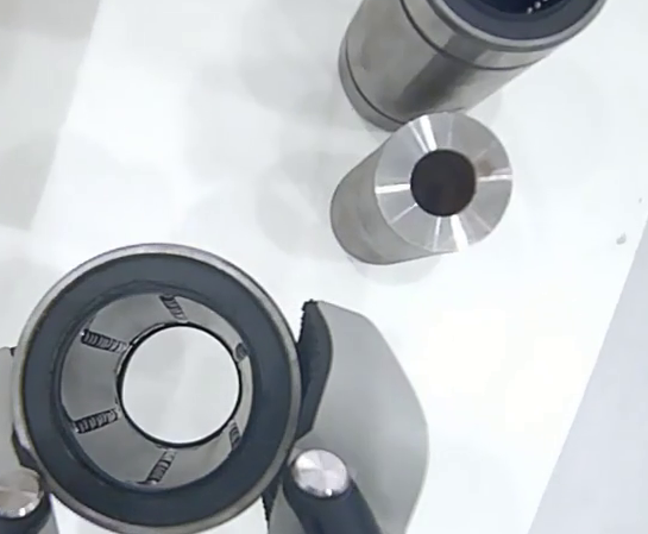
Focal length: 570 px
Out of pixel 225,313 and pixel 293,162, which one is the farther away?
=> Pixel 293,162.
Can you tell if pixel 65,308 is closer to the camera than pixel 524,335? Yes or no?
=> Yes.
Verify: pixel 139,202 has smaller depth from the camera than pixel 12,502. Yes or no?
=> No.
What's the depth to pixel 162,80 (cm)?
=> 20.4 cm.
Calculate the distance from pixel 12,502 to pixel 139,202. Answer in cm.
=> 13.7 cm.
